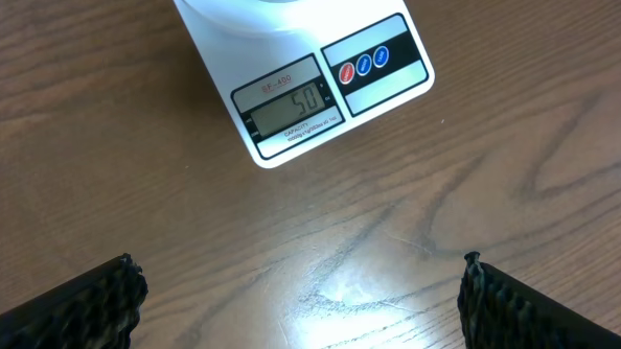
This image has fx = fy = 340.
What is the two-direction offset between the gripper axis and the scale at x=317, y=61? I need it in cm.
The sideways and vertical offset from the gripper's axis to the scale at x=317, y=61 is 0.9 cm right and 2.9 cm up.
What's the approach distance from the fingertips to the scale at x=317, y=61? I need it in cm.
The remaining forward travel before the fingers are even with the scale at x=317, y=61 is 18.4 cm.
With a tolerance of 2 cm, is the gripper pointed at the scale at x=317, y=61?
no
